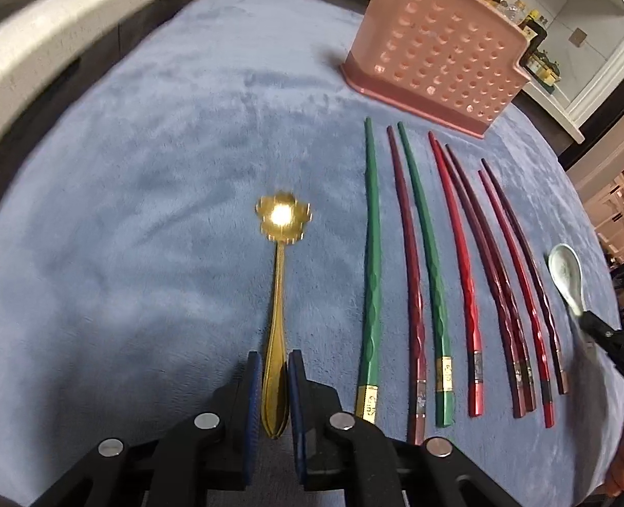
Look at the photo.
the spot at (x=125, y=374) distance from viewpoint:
10.8 centimetres.
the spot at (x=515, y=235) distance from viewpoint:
25.4 centimetres.
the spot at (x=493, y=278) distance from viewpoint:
20.5 centimetres.
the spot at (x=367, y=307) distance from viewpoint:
15.9 centimetres.
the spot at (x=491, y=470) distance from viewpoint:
13.9 centimetres.
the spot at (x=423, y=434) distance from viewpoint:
13.7 centimetres.
